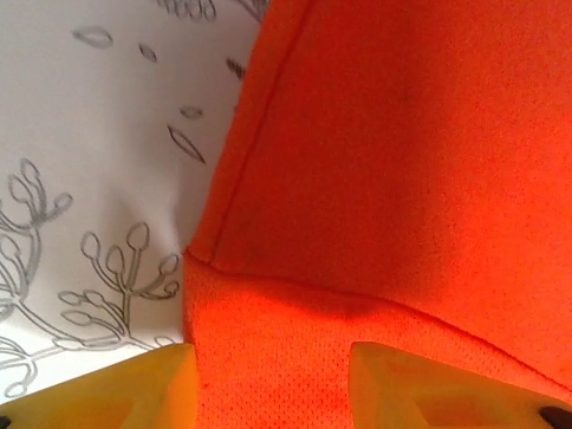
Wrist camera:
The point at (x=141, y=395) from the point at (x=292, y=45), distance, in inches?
2.5in.

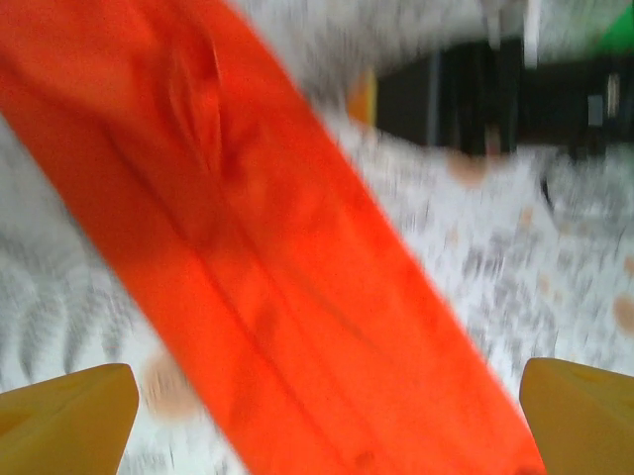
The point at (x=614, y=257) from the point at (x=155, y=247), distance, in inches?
16.8in.

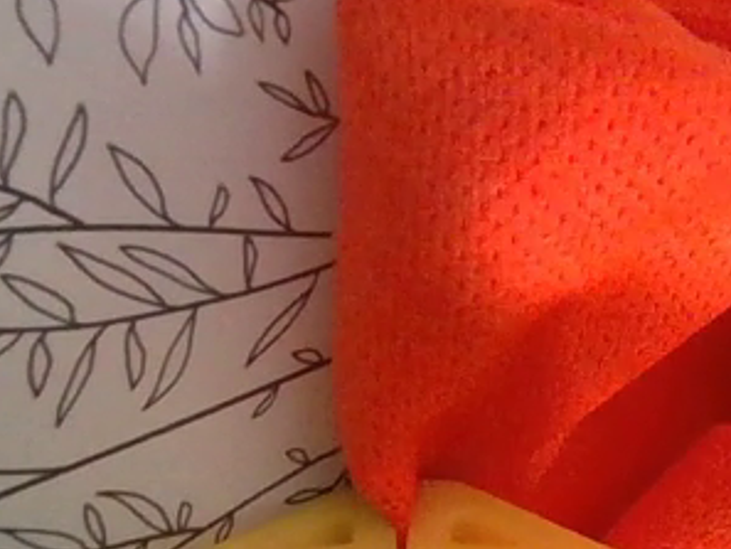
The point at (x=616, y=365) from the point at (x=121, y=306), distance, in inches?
1.6in.

